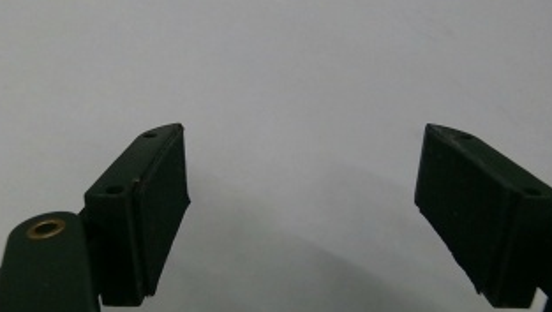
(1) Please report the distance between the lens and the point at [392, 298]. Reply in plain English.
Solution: From where the picture was taken, the point at [392, 298] is about 4.5 in away.
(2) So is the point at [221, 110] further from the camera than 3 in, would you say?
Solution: yes
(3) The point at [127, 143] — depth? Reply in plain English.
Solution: Along the camera's viewing axis, the point at [127, 143] is 5.3 in out.
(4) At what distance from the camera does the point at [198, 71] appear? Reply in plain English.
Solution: The distance from the camera to the point at [198, 71] is 6.4 in.
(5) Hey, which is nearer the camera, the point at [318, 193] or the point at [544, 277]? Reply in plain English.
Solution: Looking at the point at [318, 193] and the point at [544, 277], what sits nearer the lens is the point at [544, 277].
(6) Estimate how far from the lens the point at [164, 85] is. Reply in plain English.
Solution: Measured from the camera, the point at [164, 85] is 6.1 in away.
